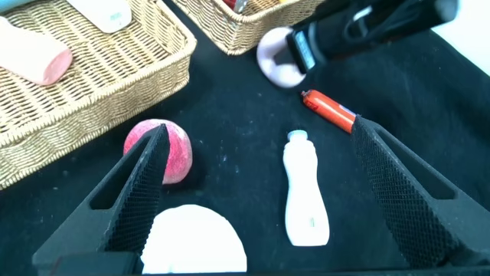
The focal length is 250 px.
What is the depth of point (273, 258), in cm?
26.6
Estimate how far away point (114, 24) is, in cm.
32.7
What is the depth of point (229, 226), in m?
0.24
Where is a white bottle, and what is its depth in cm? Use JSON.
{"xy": [307, 218], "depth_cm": 26.3}
